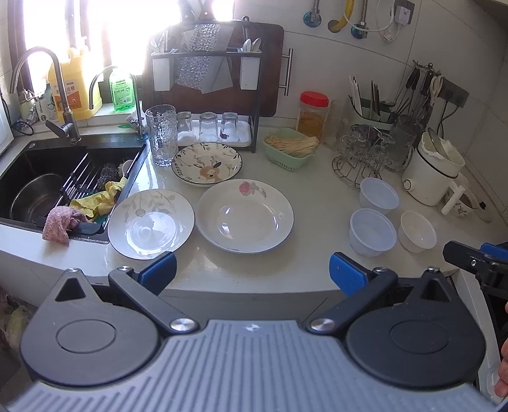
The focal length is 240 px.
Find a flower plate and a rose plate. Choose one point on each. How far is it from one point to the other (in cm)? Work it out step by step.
Flower plate: pixel (206, 163), depth ≈ 63.1 cm
Rose plate: pixel (244, 215), depth ≈ 51.2 cm
Gap in the image plane ≈ 17.1 cm
Depth gap = 63.1 - 51.2 = 11.9 cm
Straight-line distance = sqrt(gap in the image plane^2 + depth gap^2) = sqrt(17.1^2 + 11.9^2) = 20.8 cm
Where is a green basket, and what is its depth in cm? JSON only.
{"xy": [290, 147], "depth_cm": 62.9}
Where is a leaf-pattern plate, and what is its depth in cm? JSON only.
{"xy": [150, 223], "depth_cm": 47.2}
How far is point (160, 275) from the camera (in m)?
0.12
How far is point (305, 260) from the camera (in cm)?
45.1
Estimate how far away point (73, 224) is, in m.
0.42
